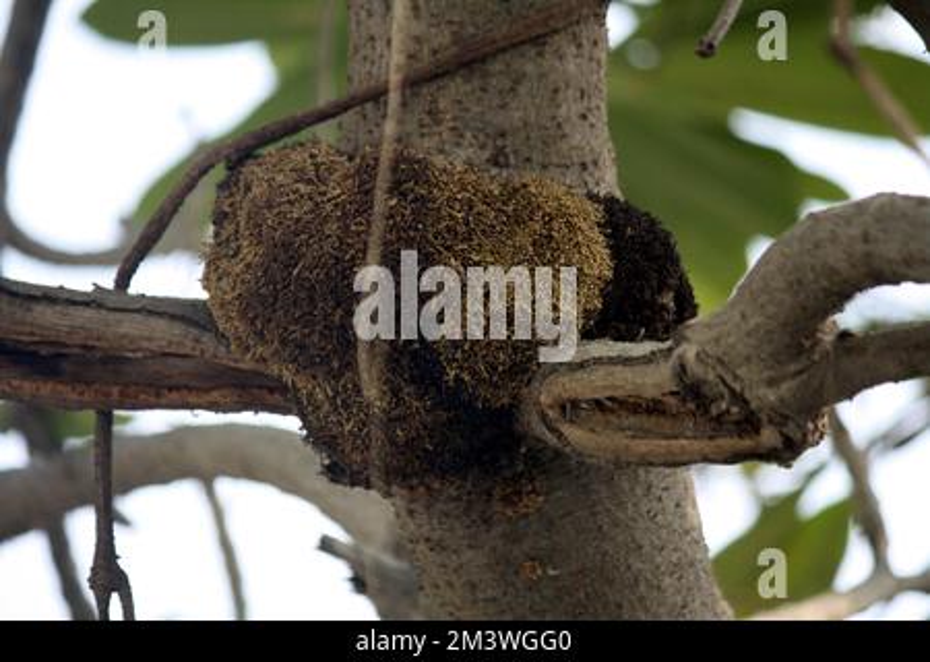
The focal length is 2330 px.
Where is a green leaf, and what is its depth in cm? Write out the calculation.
Pixel: (796, 547)
Opposite edges: (722, 588), (850, 512)
Size in the image = sqrt((850 - 722)^2 + (588 - 512)^2) = 149 px
Real size ≈ 7.4 cm
Depth = focal length * real size / size in the image = 2330 * 7.4 / 149 = 115.7 cm
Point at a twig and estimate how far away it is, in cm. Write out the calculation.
Pixel: (106, 538)
Opposite edges: (100, 412), (108, 619)
Size in the image = sqrt((108 - 100)^2 + (619 - 412)^2) = 207 px
Real size ≈ 7.6 cm
Depth = focal length * real size / size in the image = 2330 * 7.6 / 207 = 85.5 cm
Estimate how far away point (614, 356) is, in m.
0.74
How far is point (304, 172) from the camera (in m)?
0.82
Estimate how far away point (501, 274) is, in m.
0.78
